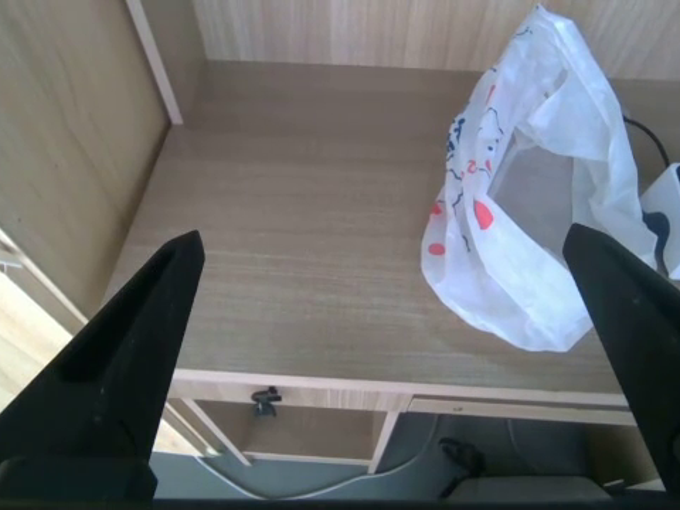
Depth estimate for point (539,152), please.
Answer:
Close to 56.1 cm.
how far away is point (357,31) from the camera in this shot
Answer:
I'd say 62.4 cm.
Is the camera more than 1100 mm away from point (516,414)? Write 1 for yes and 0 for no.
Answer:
0
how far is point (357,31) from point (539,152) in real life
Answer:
approx 27.9 cm
